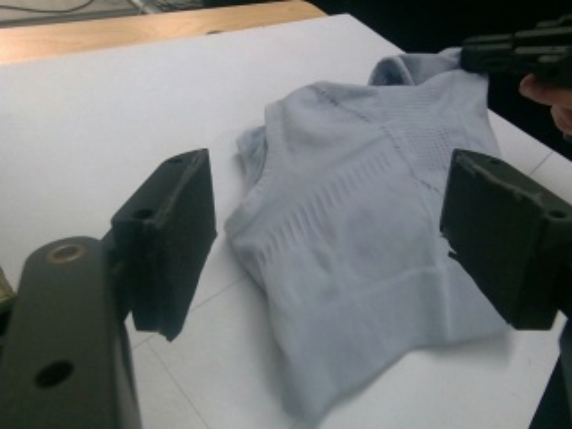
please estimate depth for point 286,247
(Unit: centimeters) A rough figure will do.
Maybe 27 cm.
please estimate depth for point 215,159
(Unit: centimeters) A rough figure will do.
Maybe 35 cm.
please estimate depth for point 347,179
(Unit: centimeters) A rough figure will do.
Maybe 29 cm.
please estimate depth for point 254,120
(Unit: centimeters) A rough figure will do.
Maybe 40 cm.
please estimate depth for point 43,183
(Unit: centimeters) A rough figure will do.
Maybe 29 cm.
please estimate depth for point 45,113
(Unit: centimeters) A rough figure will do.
Maybe 33 cm.
